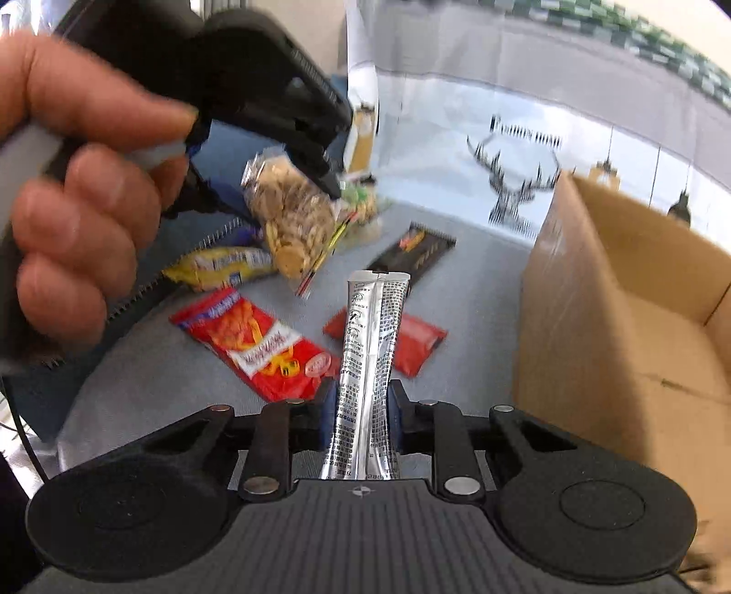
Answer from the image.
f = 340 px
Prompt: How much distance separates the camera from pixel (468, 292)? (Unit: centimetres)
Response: Pixel (468, 292) is at a depth of 31.2 cm.

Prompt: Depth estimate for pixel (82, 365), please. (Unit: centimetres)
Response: In camera coordinates, pixel (82, 365) has a depth of 18.8 cm.

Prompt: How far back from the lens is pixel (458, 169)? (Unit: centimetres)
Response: The distance between the lens and pixel (458, 169) is 50.1 cm.

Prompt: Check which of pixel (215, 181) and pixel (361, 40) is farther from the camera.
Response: Out of pixel (215, 181) and pixel (361, 40), the one further from the camera is pixel (361, 40).

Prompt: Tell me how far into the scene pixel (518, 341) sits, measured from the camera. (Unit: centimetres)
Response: The z-distance from the camera to pixel (518, 341) is 26.5 cm.

